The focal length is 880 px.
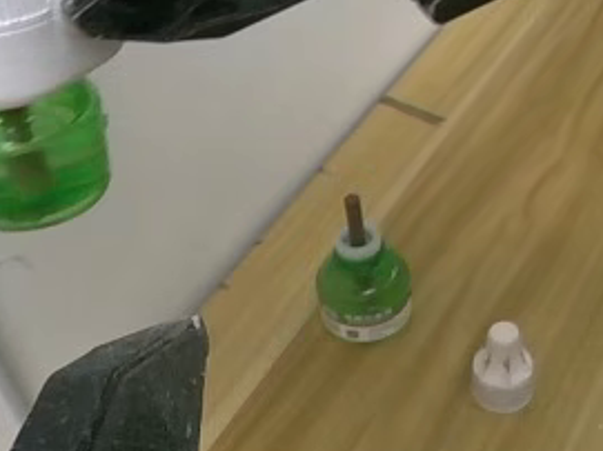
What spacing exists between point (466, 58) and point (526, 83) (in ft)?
0.15

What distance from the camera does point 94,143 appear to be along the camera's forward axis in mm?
210

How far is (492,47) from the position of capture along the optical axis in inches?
22.63

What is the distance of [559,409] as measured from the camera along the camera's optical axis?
1.204 feet

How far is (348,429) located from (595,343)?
0.12 metres

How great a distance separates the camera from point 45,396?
82 mm

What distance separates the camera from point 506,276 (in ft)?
1.40

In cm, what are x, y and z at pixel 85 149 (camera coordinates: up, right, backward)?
(1.7, -5.0, -20.7)

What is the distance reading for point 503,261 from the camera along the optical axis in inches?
17.11

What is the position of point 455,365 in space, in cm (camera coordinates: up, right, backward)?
(-6.4, 7.0, -39.2)

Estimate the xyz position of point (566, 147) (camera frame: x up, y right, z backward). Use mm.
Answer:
(45, 151, -492)

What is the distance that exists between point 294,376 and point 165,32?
24.6 centimetres

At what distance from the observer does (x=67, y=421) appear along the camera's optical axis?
7.6cm

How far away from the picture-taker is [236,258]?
449mm

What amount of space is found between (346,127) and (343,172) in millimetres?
26

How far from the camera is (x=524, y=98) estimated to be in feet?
1.74
